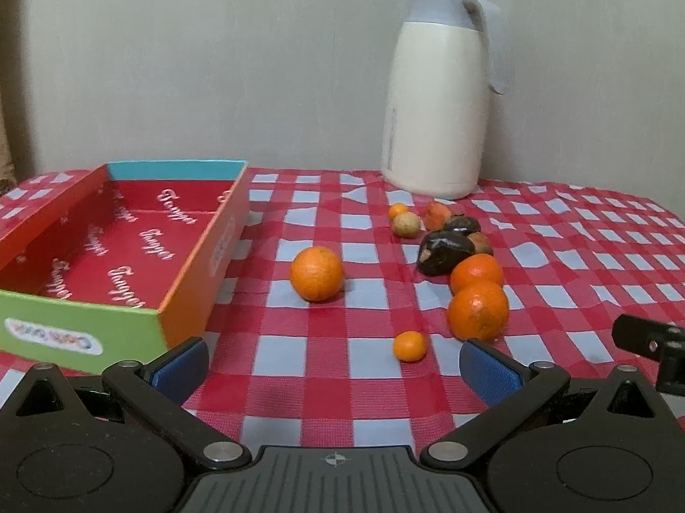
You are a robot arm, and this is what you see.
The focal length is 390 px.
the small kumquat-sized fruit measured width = 2.2 cm.
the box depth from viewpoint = 30.6 cm.
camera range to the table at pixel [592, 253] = 35.4 cm.
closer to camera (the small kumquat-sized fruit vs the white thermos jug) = The small kumquat-sized fruit.
